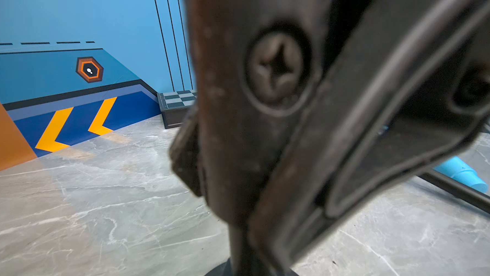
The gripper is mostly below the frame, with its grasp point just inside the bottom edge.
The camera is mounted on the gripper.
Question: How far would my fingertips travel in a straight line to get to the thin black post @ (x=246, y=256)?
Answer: Roughly 4.1 centimetres.

